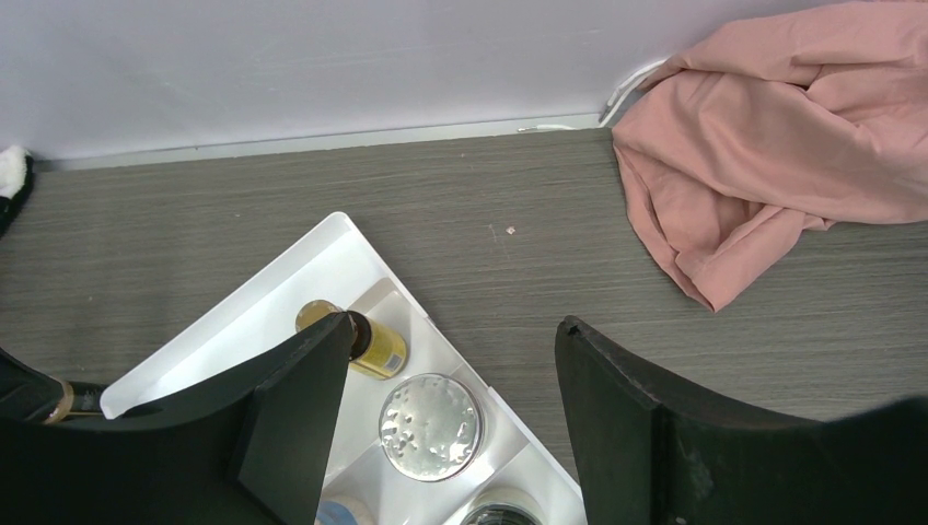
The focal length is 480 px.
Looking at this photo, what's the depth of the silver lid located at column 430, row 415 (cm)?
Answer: 26 centimeters
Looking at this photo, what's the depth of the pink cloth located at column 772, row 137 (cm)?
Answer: 35 centimeters
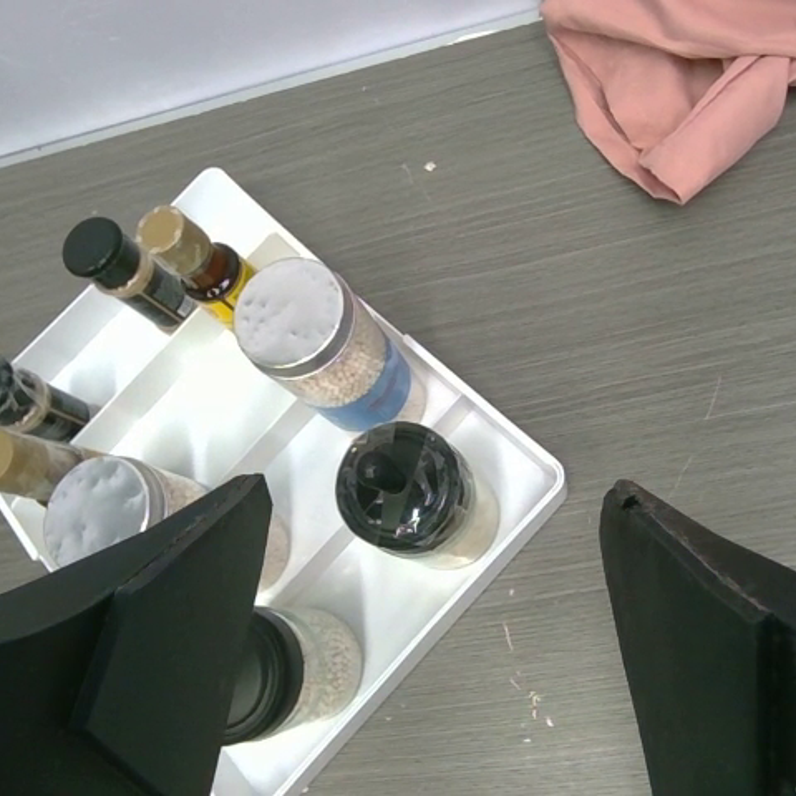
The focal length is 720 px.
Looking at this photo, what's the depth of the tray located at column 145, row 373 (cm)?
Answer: 50 centimeters
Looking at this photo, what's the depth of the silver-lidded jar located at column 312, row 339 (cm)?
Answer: 33 centimeters
